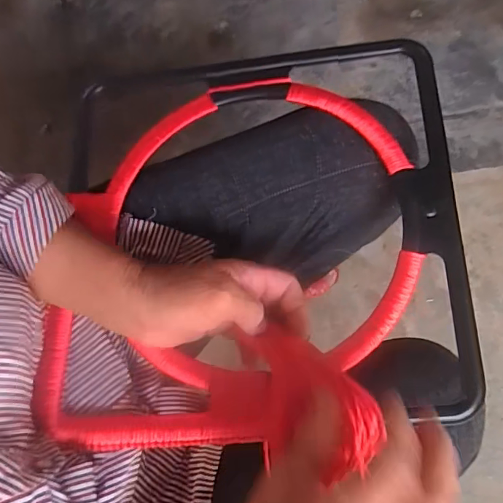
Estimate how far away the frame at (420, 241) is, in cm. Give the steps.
Opposite edges: (35, 379), (484, 376)
Actual size ≈ 36.3 cm
Size in the image = √((484 - 35)² + (379 - 376)²) = 449 px
Focal length ≈ 460 px
Depth = focal length · actual size / size in the image = 460 · 36.3 / 449 = 37.2 cm
